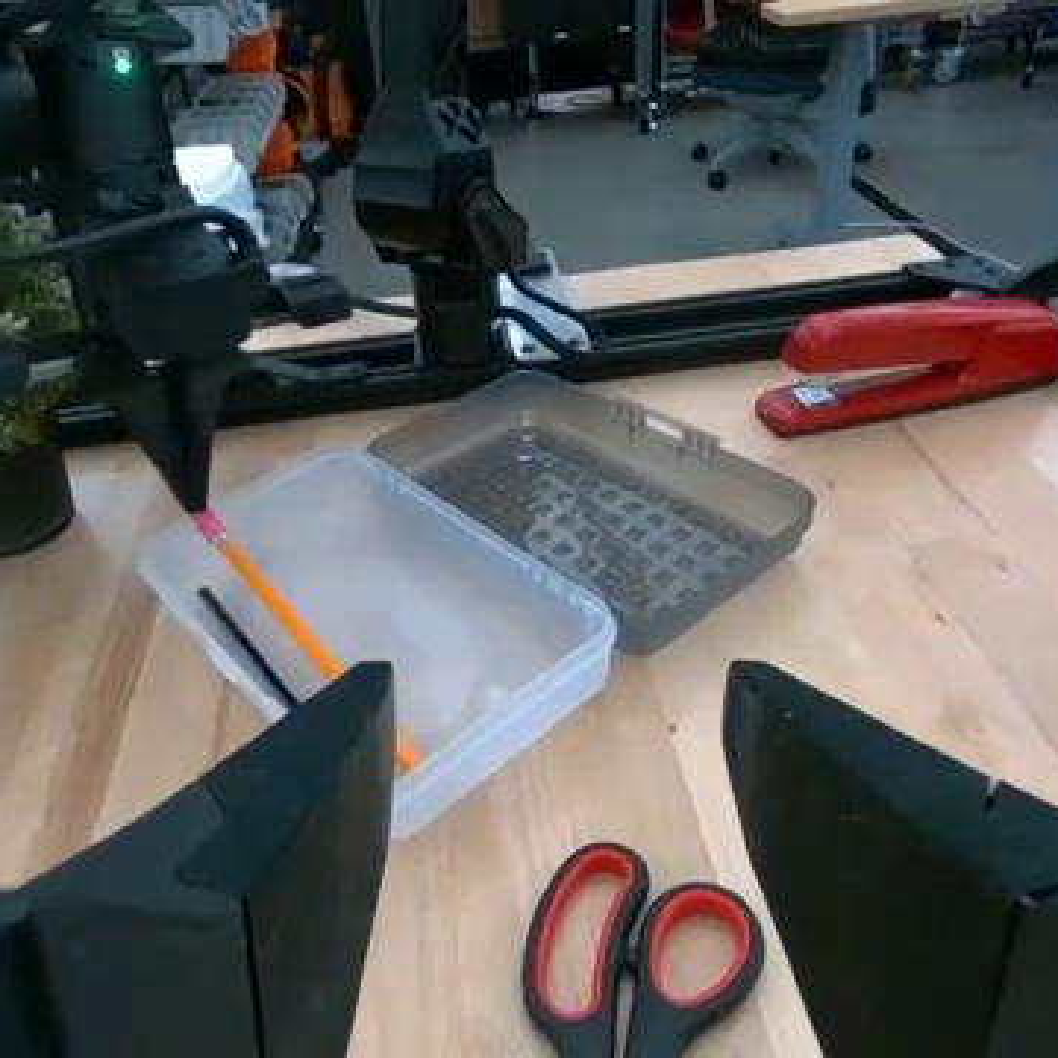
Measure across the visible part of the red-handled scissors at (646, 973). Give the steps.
Physical size ≈ 6.8 cm
Opposite edges: (529, 924), (733, 1010)
Size in the image = √((733 − 529)² + (1010 − 924)²) = 221 px
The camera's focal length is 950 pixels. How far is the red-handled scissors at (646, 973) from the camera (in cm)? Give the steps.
Depth = focal length × physical size ÷ size in the image = 950 × 6.8 ÷ 221 = 29.2 cm
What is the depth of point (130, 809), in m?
0.382
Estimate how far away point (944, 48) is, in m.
4.125
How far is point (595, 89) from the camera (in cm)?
421.3
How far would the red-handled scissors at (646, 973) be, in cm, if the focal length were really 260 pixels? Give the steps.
Depth = focal length × physical size ÷ size in the image = 260 × 6.8 ÷ 221 = 8.0 cm
